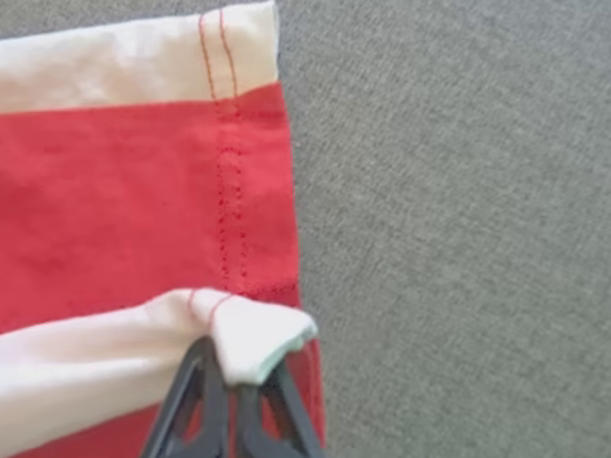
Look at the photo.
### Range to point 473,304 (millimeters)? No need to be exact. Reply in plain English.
From where the picture was taken, point 473,304 is about 170 mm away.

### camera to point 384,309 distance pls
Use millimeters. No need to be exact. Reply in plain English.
In camera coordinates, point 384,309 has a depth of 169 mm.

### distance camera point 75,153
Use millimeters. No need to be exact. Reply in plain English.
Looking through the camera, point 75,153 is about 167 mm away.

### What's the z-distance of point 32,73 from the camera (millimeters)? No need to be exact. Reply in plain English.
Point 32,73 has a depth from the camera of 171 mm.

